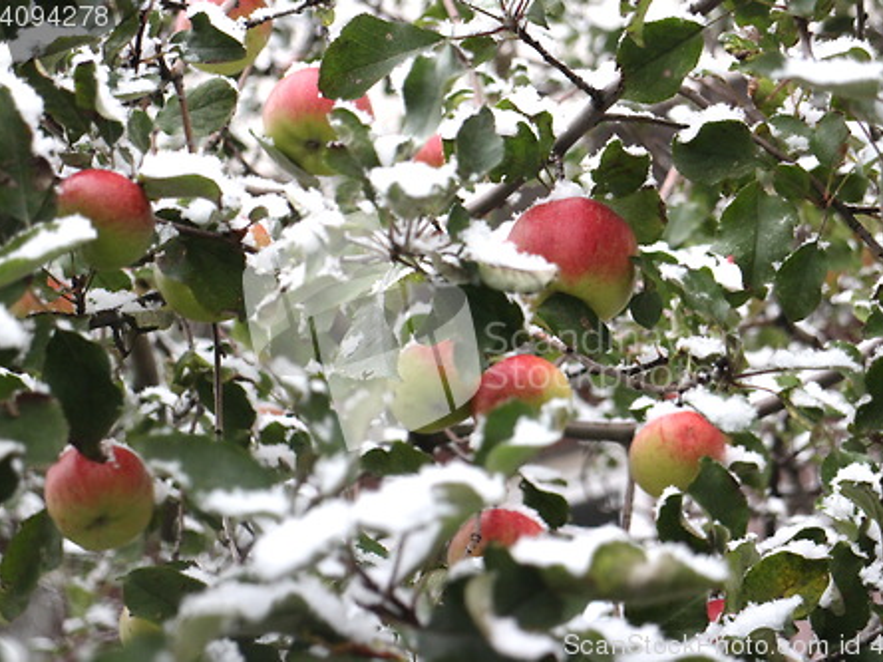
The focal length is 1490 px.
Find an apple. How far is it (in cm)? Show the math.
Position in the image: (581, 251)
Edge pixels: (531, 207), (631, 293)
Size in pixels = √((631 − 531)² + (293 − 207)²) = 132 px
Actual size ≈ 7.4 cm
Depth = focal length × actual size / size in pixels = 1490 × 7.4 / 132 = 83.5 cm
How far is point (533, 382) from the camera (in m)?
0.856
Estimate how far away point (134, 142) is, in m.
0.813
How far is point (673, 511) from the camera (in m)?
0.836
